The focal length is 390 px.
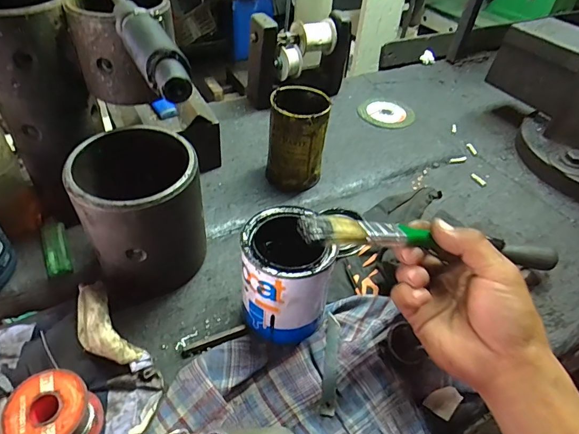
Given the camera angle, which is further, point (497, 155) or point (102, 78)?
point (497, 155)

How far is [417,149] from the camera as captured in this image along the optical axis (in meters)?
0.628

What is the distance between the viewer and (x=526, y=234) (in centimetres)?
49.8

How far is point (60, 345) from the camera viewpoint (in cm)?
33.8

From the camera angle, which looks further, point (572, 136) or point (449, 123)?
point (449, 123)

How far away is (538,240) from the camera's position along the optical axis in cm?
48.7

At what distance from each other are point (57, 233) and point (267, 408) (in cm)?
29.8

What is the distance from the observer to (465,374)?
0.951 feet

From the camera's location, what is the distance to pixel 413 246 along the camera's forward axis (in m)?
0.311

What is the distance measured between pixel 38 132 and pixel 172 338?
0.786 feet

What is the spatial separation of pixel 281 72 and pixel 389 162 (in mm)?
227

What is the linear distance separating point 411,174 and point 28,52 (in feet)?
1.585

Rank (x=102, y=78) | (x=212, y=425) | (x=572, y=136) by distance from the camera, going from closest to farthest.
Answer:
(x=212, y=425) → (x=102, y=78) → (x=572, y=136)

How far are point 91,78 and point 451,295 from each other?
0.375 metres

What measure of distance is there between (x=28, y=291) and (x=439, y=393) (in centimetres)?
41.6

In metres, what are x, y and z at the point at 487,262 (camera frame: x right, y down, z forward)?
(0.145, 0.033, 0.287)

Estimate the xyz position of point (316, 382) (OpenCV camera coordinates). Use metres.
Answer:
(0.024, 0.148, 0.355)

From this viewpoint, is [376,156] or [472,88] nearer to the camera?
[376,156]

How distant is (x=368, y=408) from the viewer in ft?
1.107

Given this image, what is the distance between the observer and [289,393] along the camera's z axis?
0.342 metres

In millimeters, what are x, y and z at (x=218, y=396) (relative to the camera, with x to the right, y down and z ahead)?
(-59, 149, 328)

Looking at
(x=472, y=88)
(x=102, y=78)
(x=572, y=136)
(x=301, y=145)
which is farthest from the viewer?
(x=472, y=88)

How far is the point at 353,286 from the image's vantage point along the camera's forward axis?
425 mm
